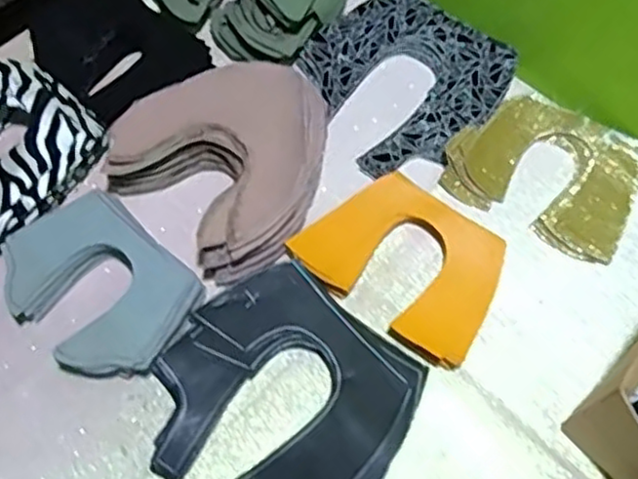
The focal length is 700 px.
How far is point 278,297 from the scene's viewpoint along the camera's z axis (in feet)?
1.861

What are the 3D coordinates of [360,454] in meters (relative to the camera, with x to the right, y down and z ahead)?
(0.031, 0.158, 0.510)

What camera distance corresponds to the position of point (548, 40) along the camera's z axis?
64.6 cm

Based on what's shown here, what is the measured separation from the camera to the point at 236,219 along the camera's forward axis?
1.859 ft

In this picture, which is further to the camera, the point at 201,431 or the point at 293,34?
the point at 293,34

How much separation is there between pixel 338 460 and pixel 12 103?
16.60 inches

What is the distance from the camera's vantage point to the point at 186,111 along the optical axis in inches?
24.03

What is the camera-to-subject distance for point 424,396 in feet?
1.782

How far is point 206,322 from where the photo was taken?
1.839ft

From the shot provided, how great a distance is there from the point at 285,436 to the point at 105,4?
1.549 feet

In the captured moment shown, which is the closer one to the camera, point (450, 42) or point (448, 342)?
point (448, 342)

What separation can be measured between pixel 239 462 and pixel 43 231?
0.841 ft

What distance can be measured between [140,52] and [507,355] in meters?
0.454

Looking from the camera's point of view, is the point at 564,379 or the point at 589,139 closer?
the point at 564,379

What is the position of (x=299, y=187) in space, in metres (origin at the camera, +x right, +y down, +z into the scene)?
(-0.016, -0.043, 0.583)

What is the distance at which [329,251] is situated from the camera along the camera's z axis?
0.595 meters

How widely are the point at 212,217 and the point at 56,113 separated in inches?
7.02

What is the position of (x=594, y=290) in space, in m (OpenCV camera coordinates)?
(0.235, 0.043, 0.595)

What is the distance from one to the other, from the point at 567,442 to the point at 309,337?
0.704 feet

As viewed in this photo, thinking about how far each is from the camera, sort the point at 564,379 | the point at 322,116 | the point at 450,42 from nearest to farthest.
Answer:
1. the point at 564,379
2. the point at 322,116
3. the point at 450,42

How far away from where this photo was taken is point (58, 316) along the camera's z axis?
1.904 ft

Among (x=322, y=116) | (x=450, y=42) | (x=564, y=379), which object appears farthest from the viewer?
(x=450, y=42)

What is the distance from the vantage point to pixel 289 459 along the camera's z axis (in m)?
0.518
